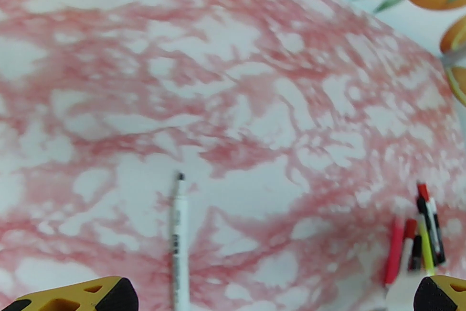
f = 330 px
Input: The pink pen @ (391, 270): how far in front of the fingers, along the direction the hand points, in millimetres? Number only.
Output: 231
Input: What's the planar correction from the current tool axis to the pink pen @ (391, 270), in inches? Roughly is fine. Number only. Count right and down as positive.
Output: [8, 11]
